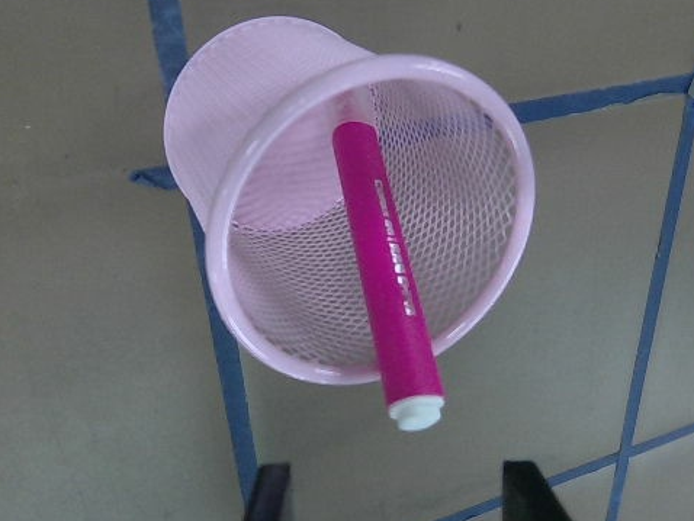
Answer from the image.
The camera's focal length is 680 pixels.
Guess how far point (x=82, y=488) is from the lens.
29.0 centimetres

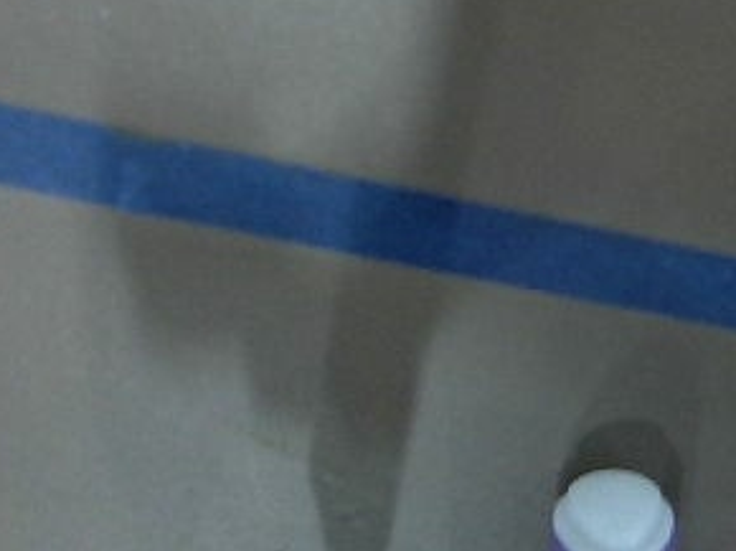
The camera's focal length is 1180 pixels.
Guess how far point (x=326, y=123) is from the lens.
13.2 centimetres

